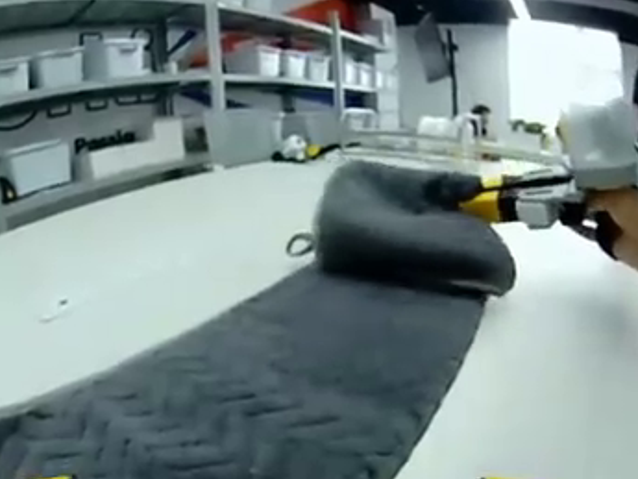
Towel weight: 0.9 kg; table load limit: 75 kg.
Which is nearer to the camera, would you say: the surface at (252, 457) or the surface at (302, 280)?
the surface at (252, 457)

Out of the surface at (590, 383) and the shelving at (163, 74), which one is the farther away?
I think the shelving at (163, 74).

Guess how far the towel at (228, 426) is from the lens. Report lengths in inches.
6.9 in from the camera.

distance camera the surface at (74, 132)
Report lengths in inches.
Looks like 87.3 in.

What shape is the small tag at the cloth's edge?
It is a small rounded loop.

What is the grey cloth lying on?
The grey cloth is lying on a white table.

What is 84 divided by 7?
84 divided by 7 is 12.

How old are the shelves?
I can't tell the age of the shelves from a photo.

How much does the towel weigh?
The towel weighs 0.9 kg.

